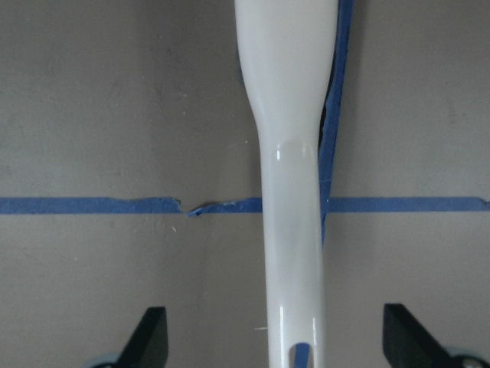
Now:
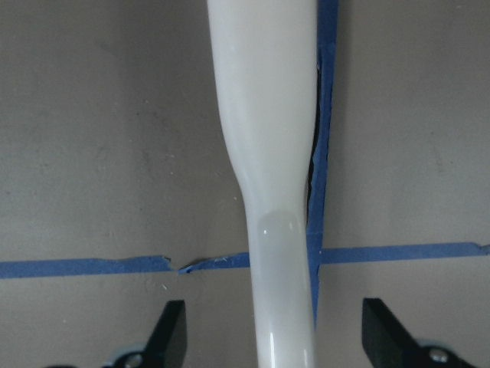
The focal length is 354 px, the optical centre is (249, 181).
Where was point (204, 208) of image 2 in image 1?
[215, 150]
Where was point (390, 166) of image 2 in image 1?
[402, 115]
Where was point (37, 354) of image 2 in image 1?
[48, 290]
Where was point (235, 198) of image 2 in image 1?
[246, 141]
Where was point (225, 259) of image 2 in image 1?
[234, 203]
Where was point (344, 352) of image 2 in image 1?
[345, 300]
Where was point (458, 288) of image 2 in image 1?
[460, 242]
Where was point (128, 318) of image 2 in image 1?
[137, 258]
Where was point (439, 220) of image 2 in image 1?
[447, 173]
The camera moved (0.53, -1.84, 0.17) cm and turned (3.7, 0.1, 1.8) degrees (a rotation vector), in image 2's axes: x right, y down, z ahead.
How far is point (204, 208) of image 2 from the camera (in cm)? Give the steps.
Same point in image 1: (215, 150)
Lens distortion: small
Without the rotation = (215, 150) rotated by (-3.7, -0.1, -1.8) degrees = (214, 174)
Shift in y = 174 - 208 = -34 px
Pixels from centre = 174 - 181 = -7 px
Depth = (focal length · move down - pixels from centre · move ahead) / shift = (354 · (-1.84) - (-7) · 0.17) / (-34) = (-651.36 - (-1.19)) / (-34) = -650.17 / (-34) = 19.1 cm
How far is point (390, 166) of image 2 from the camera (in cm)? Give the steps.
Same point in image 1: (402, 115)
Lens distortion: small
Without the rotation = (402, 115) rotated by (-3.7, -0.1, -1.8) degrees = (398, 134)
Shift in y = 134 - 166 = -32 px
Pixels from centre = 134 - 181 = -47 px
Depth = (focal length · move down - pixels from centre · move ahead) / shift = (354 · (-1.84) - (-47) · 0.17) / (-32) = (-651.36 - (-7.99)) / (-32) = -643.37 / (-32) = 20.1 cm
